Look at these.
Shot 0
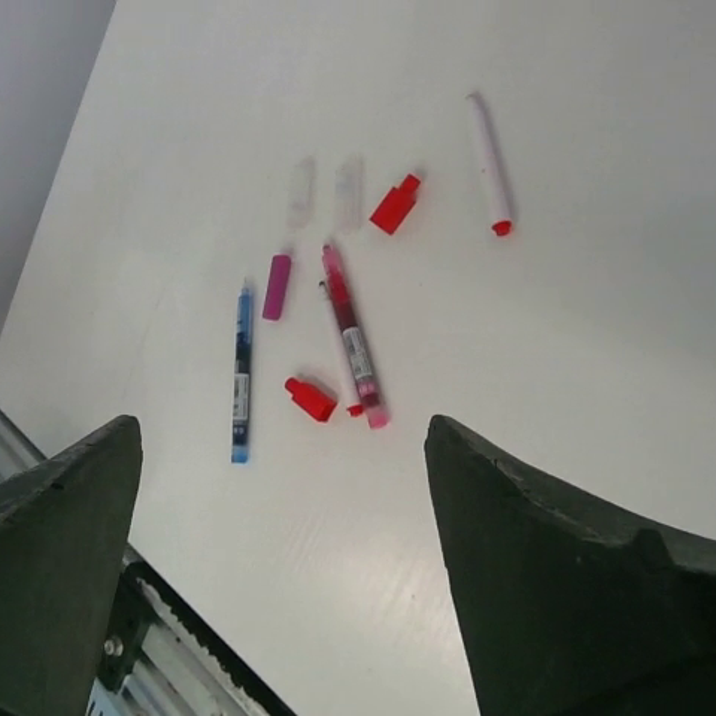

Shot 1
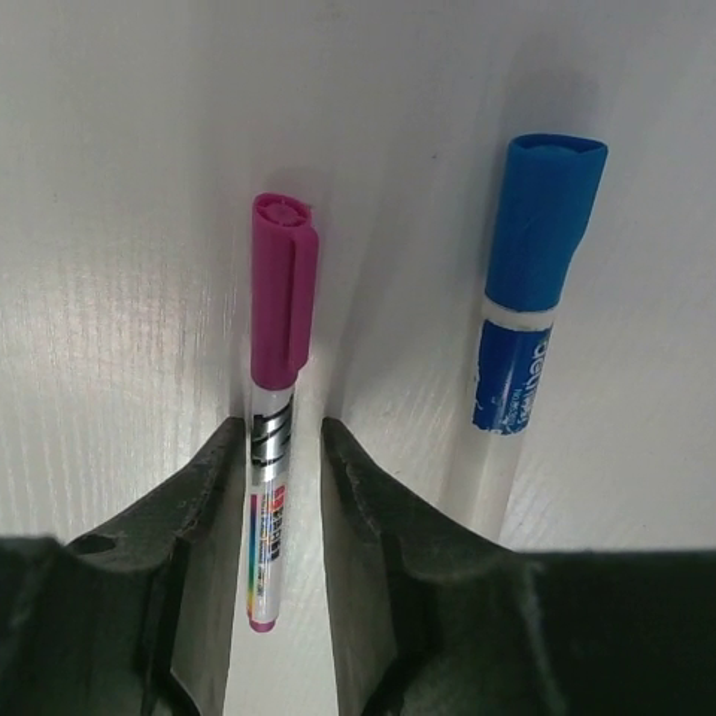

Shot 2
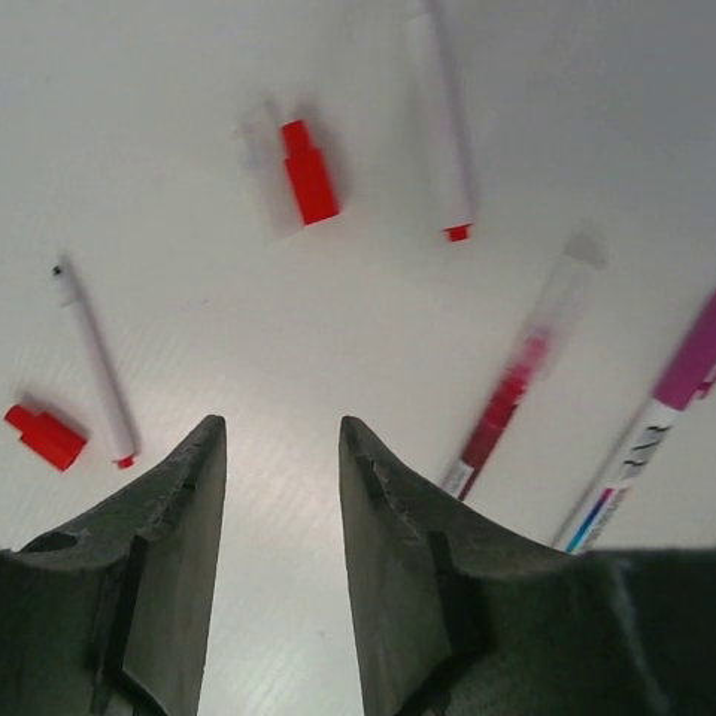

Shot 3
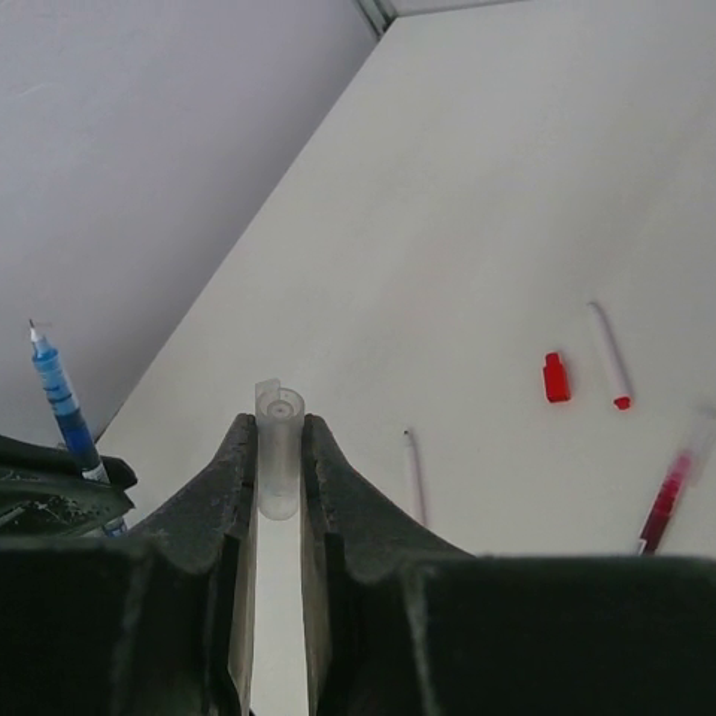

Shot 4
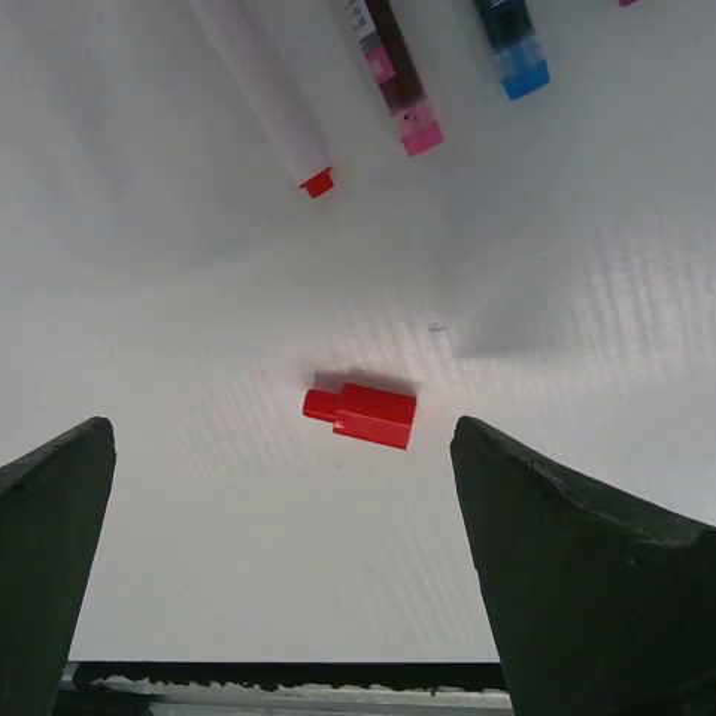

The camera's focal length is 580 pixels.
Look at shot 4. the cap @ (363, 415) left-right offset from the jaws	24 millimetres right
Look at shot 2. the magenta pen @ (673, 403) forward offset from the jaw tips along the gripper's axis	32 millimetres
